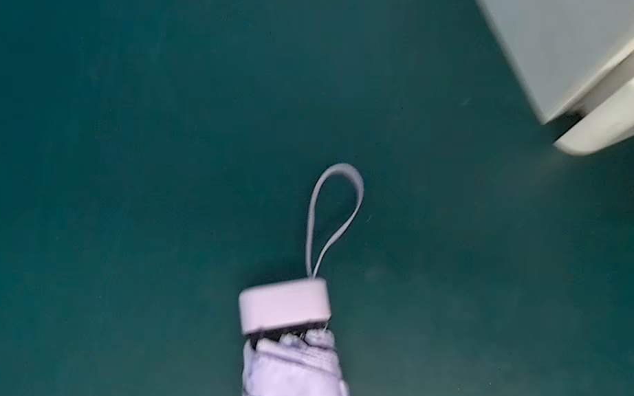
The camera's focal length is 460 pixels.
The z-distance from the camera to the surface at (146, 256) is 0.305 m.
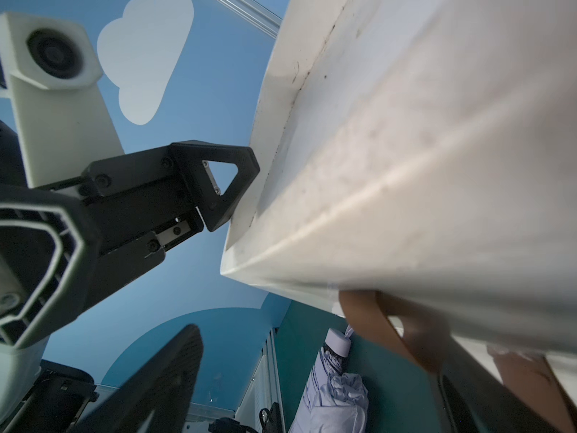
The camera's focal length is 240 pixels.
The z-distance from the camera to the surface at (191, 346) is 0.095 m.
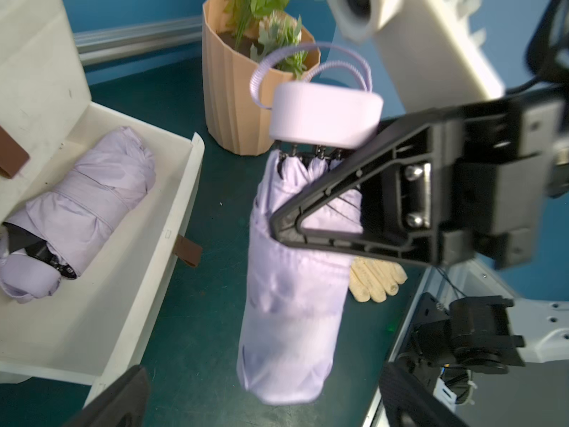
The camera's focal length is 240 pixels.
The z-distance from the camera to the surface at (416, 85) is 0.134 m.
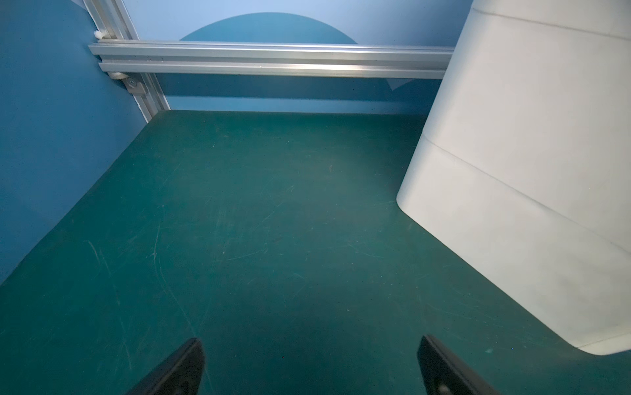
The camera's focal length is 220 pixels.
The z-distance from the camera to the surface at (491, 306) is 0.177 m.
